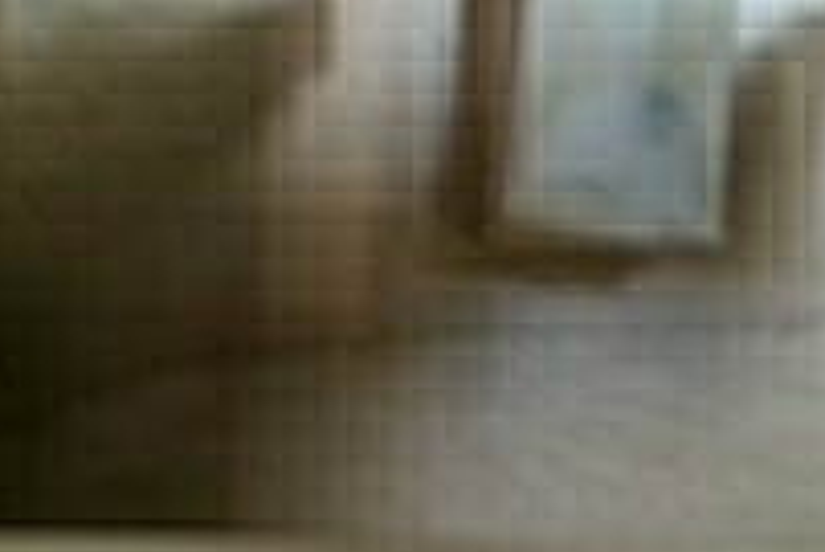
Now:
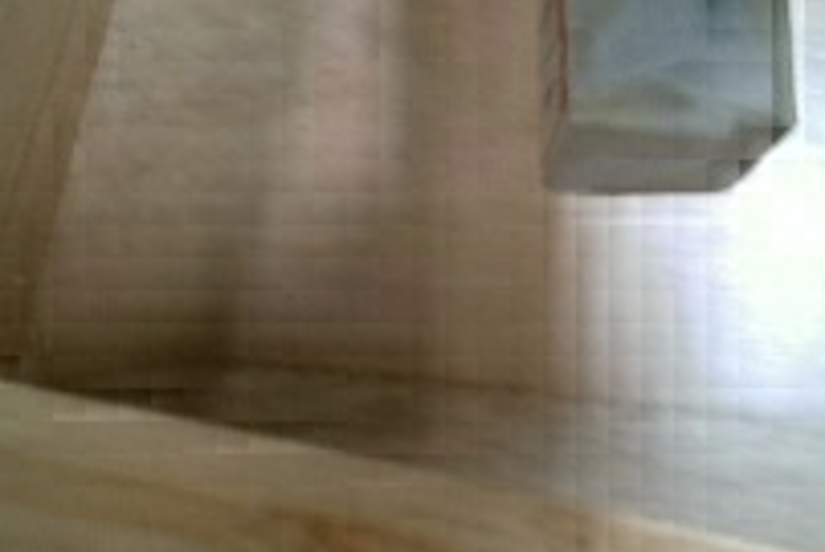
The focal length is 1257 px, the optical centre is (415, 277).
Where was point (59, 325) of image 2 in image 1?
[24, 338]
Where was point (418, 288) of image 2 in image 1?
[497, 212]
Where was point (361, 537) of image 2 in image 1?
out of view
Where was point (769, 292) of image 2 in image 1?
out of view
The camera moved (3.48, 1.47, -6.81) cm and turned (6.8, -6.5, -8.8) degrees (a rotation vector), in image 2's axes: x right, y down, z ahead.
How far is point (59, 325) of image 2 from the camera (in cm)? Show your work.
In image 1: (24, 338)
Lens distortion: small
Without the rotation = (24, 338) rotated by (-6.8, 6.5, 8.8) degrees = (156, 436)
Shift in y = 436 - 325 = 111 px
Pixels from centre = 436 - 277 = 159 px
Depth = (focal length · move down - pixels from centre · move ahead) / shift = (1257 · 1.47 - 159 · (-6.81)) / 111 = (1847.79 - (-1082.79)) / 111 = 2930.58 / 111 = 26.4 cm
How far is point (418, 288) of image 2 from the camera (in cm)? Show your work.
In image 1: (497, 212)
Lens distortion: small
Without the rotation = (497, 212) rotated by (-6.8, 6.5, 8.8) degrees = (639, 386)
Shift in x = 639 - 418 = 221 px
Pixels from centre = 639 - 415 = 224 px
Depth = (focal length · move right - pixels from centre · move ahead) / shift = (1257 · 3.48 - 224 · (-6.81)) / 221 = (4374.36 - (-1525.44)) / 221 = 5899.8 / 221 = 26.7 cm
